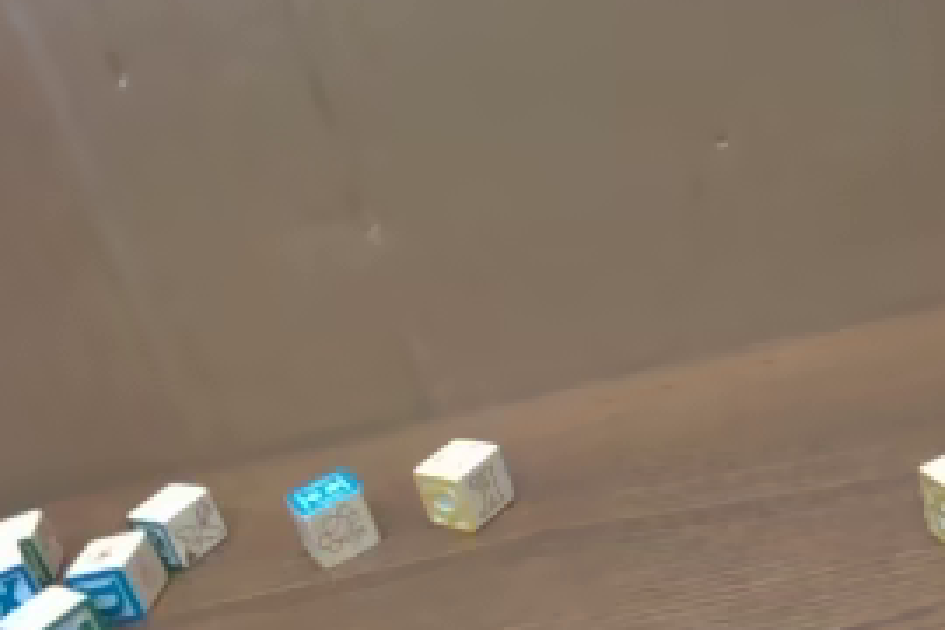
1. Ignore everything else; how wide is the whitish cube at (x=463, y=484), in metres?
Looks like 0.04 m.
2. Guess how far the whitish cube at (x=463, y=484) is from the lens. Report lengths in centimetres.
It's roughly 51 cm from the lens.
